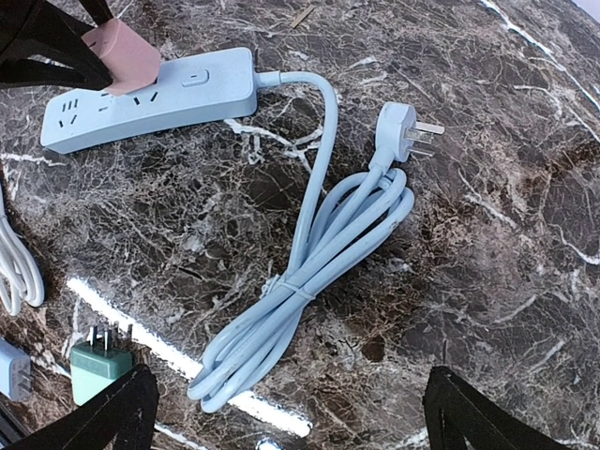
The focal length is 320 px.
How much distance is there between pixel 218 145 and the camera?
0.690 feet

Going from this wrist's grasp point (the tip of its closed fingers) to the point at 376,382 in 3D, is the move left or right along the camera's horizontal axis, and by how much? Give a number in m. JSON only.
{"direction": "right", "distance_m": 0.054}

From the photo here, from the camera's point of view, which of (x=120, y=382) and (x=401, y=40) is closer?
(x=120, y=382)

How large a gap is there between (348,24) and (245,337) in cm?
23.7

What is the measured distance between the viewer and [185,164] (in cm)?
21.0

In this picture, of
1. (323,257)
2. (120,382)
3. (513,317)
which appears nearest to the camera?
(120,382)

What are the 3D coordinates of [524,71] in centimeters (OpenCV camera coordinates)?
(20.6, -13.6, 21.0)

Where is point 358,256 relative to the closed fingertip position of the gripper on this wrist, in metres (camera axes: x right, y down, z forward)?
(0.034, -0.036, 0.067)

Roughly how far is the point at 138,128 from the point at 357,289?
0.182 meters

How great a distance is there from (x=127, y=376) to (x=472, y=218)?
213 millimetres

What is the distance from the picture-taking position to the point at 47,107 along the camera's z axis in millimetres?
194

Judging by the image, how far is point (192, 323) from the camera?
0.195 meters

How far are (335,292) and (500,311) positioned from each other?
120 mm

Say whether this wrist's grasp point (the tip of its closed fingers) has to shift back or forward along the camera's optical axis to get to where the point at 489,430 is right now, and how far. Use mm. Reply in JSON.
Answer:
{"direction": "back", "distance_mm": 38}

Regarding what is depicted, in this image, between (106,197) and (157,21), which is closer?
(106,197)

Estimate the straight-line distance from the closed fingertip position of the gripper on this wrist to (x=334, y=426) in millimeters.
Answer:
122

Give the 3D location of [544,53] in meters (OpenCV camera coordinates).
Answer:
(0.244, -0.166, 0.212)

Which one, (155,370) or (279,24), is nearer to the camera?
(155,370)

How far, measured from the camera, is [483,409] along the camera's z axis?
0.063m

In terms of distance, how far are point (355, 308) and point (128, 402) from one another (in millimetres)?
146

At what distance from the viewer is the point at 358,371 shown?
186mm

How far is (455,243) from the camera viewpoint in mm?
194

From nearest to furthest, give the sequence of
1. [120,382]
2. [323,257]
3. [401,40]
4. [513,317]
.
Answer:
[120,382] → [323,257] → [513,317] → [401,40]

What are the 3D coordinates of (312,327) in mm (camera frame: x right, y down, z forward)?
(13, 63, 192)

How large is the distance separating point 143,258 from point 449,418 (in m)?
0.197

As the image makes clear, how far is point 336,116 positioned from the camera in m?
0.171

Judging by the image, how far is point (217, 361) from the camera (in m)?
0.152
